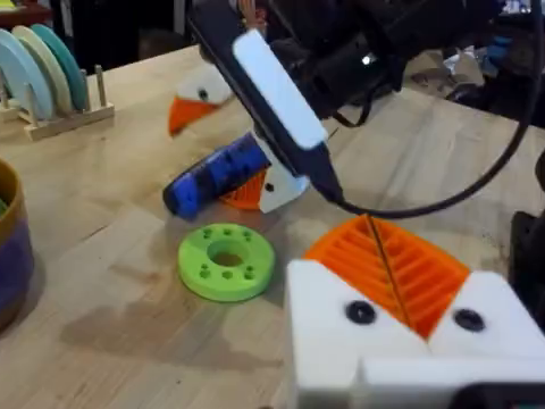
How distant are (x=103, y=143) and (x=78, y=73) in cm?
9.3

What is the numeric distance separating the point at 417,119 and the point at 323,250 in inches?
27.72

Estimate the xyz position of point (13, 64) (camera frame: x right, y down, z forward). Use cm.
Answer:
(-31.2, -16.8, 49.7)

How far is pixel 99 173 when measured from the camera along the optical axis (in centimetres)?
49.3

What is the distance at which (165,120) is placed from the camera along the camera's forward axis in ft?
2.063

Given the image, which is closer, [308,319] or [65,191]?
[308,319]

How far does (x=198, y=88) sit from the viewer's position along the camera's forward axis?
1.349 ft

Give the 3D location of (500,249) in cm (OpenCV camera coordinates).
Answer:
(26.5, 5.2, 48.2)

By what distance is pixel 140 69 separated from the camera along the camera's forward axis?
78.6 cm

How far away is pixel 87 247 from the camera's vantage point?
390 mm

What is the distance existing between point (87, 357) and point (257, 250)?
166 mm

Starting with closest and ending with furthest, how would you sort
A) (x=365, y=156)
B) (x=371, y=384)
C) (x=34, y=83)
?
(x=371, y=384) < (x=34, y=83) < (x=365, y=156)

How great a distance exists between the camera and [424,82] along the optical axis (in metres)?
1.679

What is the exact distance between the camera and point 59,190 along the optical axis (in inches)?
17.92

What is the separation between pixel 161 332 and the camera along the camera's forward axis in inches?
12.84

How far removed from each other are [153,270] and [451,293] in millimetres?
300

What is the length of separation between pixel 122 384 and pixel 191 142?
0.366 metres

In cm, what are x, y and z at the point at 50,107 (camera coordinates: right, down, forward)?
(-27.9, -12.2, 51.9)

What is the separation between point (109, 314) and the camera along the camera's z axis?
1.093ft

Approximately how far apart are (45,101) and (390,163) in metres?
0.473

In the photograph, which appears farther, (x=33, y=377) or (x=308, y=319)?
(x=33, y=377)

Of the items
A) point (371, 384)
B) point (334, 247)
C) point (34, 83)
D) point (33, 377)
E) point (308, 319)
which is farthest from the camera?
point (34, 83)

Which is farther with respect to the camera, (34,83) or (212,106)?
(34,83)
